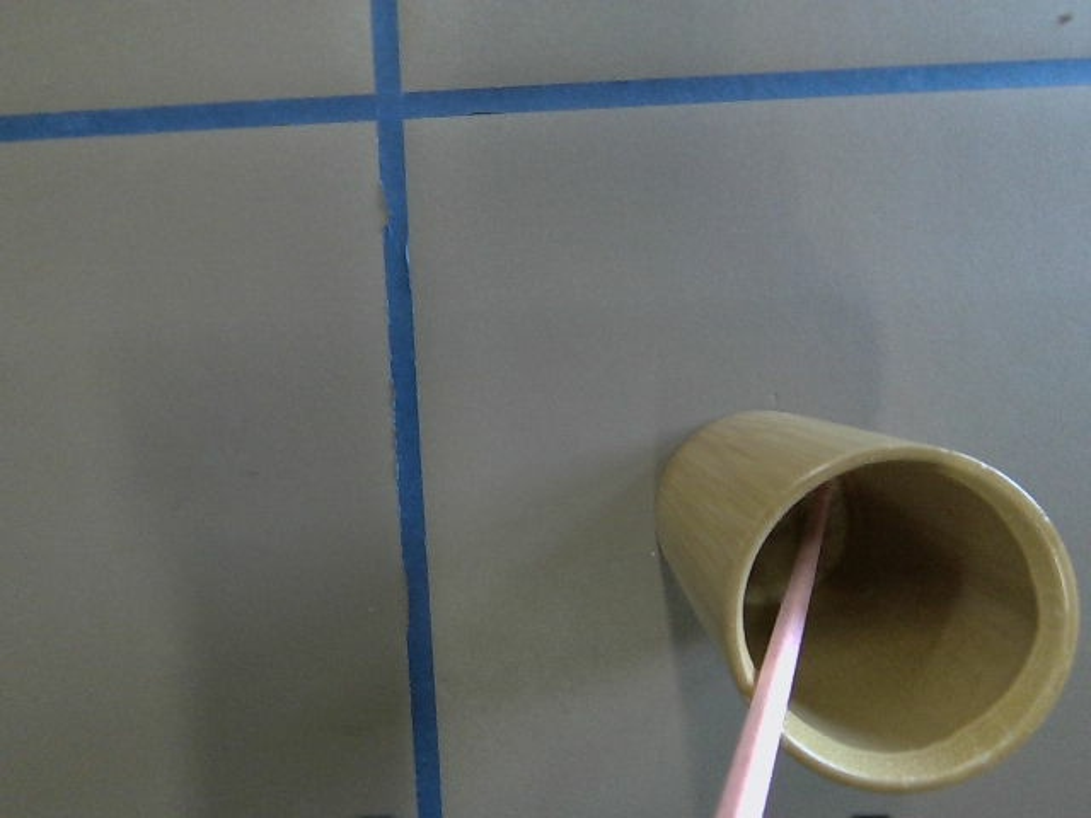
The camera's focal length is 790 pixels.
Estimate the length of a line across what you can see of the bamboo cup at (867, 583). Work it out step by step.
Real size ~ 7.8 cm
Opposite edges: (729, 665), (1023, 492)
Size in pixels = sqrt((1023 - 729)**2 + (665 - 492)**2) = 341 px
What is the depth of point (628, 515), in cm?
31.0
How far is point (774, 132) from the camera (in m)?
0.301
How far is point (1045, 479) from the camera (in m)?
0.310
